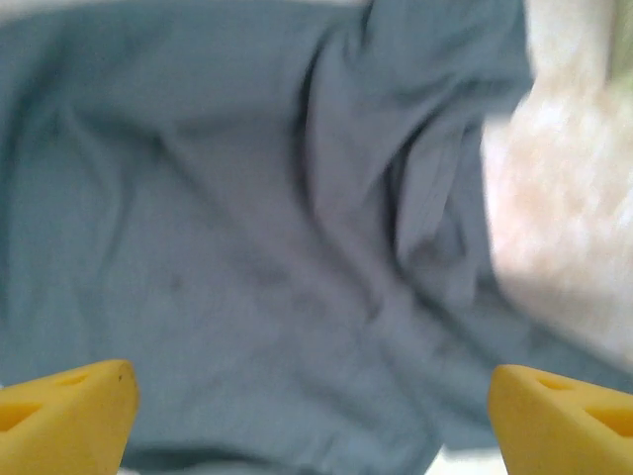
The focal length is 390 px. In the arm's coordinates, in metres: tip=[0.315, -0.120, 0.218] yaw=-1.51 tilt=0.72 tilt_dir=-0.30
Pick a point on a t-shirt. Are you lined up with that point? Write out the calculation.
T-shirt: at (248, 247)
Going straight down, the gripper lands at: (230, 342)
Offset right in the image ≈ 0.010 m
Offset up in the image ≈ 0.071 m
Image right, in the arm's axes = (cos(yaw), sin(yaw)) = (cos(-1.51), sin(-1.51)) = (0.061, -0.998)
Image up, in the arm's axes = (-sin(yaw), cos(yaw)) = (0.998, 0.061)
Move = offset right * image right + offset up * image up = 0.010 * (0.061, -0.998) + 0.071 * (0.998, 0.061) = (0.071, -0.006) m
Goal = tip + move = (0.315, -0.120) + (0.071, -0.006) = (0.386, -0.126) m
Distance to move = sqrt(0.071^2 + (-0.006)^2) = 0.071 m
Lined up (within 0.02 m)? 0.071 >= 0.02, so no
